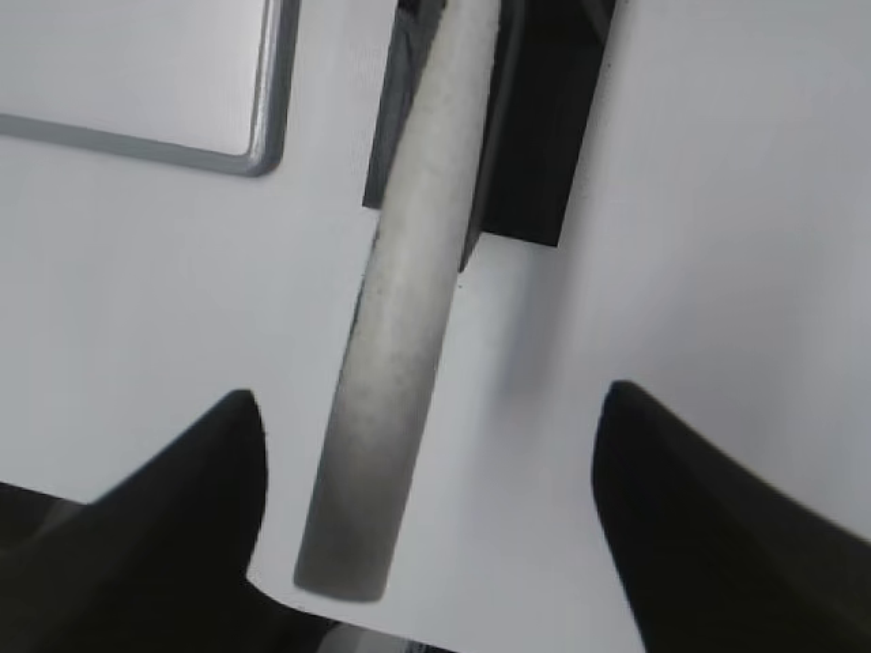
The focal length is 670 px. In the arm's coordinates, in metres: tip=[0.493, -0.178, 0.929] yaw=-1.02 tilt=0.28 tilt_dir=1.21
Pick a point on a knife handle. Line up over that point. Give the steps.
Knife handle: pixel (403, 314)
Going straight down, the gripper lands at: (437, 425)
Error right in the picture ≈ -0.007 m
Error up in the picture ≈ 0.022 m
Picture right, in the arm's axes = (cos(yaw), sin(yaw)) = (cos(-1.02), sin(-1.02)) = (0.523, -0.852)
Picture up, in the arm's axes = (-sin(yaw), cos(yaw)) = (0.852, 0.523)
Move = error right * picture right + error up * picture up = -0.007 * (0.523, -0.852) + 0.022 * (0.852, 0.523) = (0.015, 0.017) m
Goal = tip + move = (0.493, -0.178) + (0.015, 0.017) = (0.508, -0.161) m
Distance to move = sqrt(0.015^2 + 0.017^2) = 0.023 m
Lined up before the move (within 0.02 m)? 0.023 >= 0.02, so no
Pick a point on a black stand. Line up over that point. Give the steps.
Black stand: pixel (545, 123)
Going straight down, the gripper lands at: (437, 425)
Error right in the picture ≈ 0.020 m
Error up in the picture ≈ 0.063 m
Picture right, in the arm's axes = (cos(yaw), sin(yaw)) = (cos(-1.02), sin(-1.02)) = (0.523, -0.852)
Picture up, in the arm's axes = (-sin(yaw), cos(yaw)) = (0.852, 0.523)
Move = error right * picture right + error up * picture up = 0.020 * (0.523, -0.852) + 0.063 * (0.852, 0.523) = (0.064, 0.016) m
Goal = tip + move = (0.493, -0.178) + (0.064, 0.016) = (0.557, -0.162) m
Distance to move = sqrt(0.064^2 + 0.016^2) = 0.066 m
Lined up before the move (within 0.02 m)? 0.066 >= 0.02, so no
